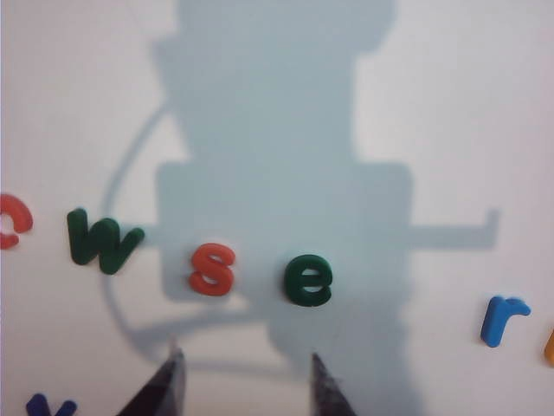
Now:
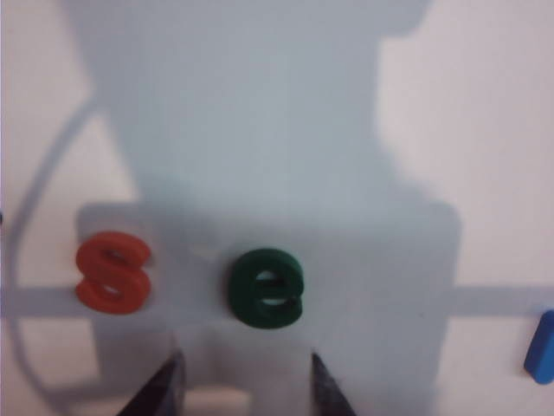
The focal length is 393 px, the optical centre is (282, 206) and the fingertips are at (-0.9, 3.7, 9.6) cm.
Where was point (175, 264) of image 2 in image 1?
[249, 264]
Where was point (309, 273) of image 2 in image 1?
[335, 271]
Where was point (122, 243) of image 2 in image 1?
[219, 250]
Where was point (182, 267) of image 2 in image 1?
[253, 266]
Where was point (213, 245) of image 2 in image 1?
[272, 252]
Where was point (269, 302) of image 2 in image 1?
[310, 289]
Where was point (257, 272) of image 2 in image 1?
[302, 269]
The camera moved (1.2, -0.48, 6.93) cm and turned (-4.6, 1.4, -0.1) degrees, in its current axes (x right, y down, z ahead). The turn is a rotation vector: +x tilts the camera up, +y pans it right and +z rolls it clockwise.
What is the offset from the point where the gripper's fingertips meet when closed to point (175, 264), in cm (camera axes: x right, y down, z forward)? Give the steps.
In image 1: (249, 264)
Lens distortion: small
Without the rotation = (249, 264) rotated by (4.6, -1.4, 0.1) degrees = (240, 232)
Parallax in x = 240 − 175 = 65 px
Pixels from centre = 240 − 282 = -42 px
Depth = (focal length × move right − pixels from centre × move ahead) / parallax = (393 × 1.2 − (-42) × 6.93) / 65 = (471.6 − (-291.06)) / 65 = 762.66 / 65 = 11.7 cm
Right of the camera = (x − centre x) × depth / focal length = (175 − 282) × 11.7 / 393 = -3.2 cm
Down from the camera = (y − centre y) × depth / focal length = (264 − 206) × 11.7 / 393 = 1.7 cm
From the fingertips = (right, down, depth) − fingertips = (-3.2, 1.7, 11.7) − (-0.9, 3.7, 9.6) = (-2.3, -2.0, 2.1) cm
Between the fingers? no
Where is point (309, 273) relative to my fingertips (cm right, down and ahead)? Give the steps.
In image 1: (335, 271)
Lens distortion: small
Without the rotation = (335, 271) rotated by (4.6, -1.4, 0.1) degrees = (325, 239)
Parallax in y = 239 − 273 = -34 px
Pixels from centre = 239 − 206 = 33 px
Depth = (focal length × move down − pixels from centre × move ahead) / parallax = (393 × (-0.48) − 33 × 6.93) / (-34) = (-188.64 − 228.69) / (-34) = -417.33 / (-34) = 12.3 cm
Right of the camera = (x − centre x) × depth / focal length = (309 − 282) × 12.3 / 393 = 0.8 cm
Down from the camera = (y − centre y) × depth / focal length = (273 − 206) × 12.3 / 393 = 2.1 cm
From the fingertips = (right, down, depth) − fingertips = (0.8, 2.1, 12.3) − (-0.9, 3.7, 9.6) = (1.7, -1.6, 2.7) cm
Between the fingers? no
